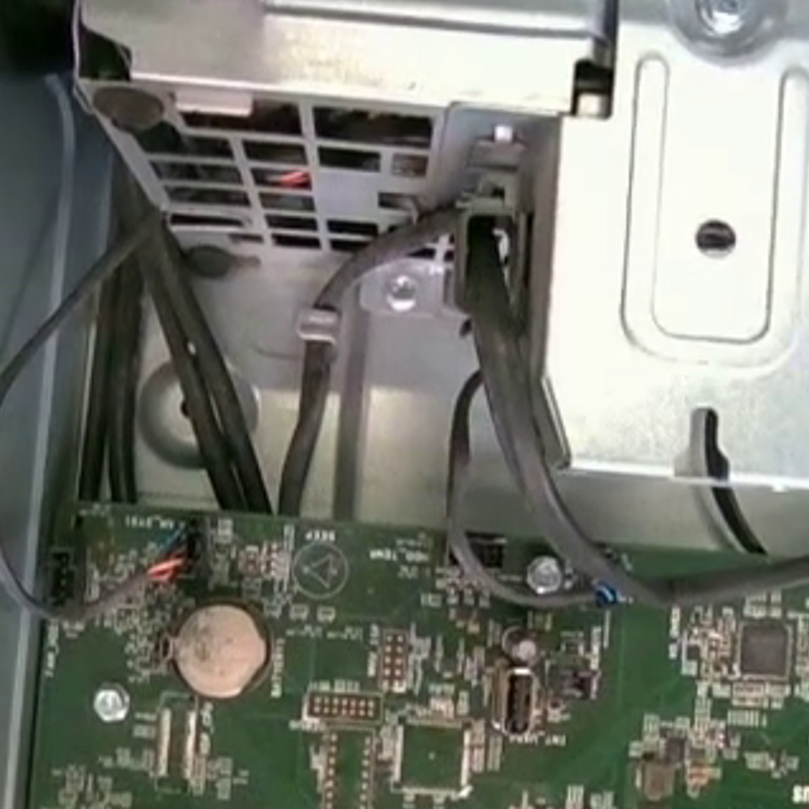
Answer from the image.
1. Hey, how wide's the round coin battery in cm?
2.0 cm
2. please estimate depth for the grey metal drive cage
In cm, please.
14.8 cm
3. How far away does the green motherboard sit from the point where this was shot in cm?
22.7 cm
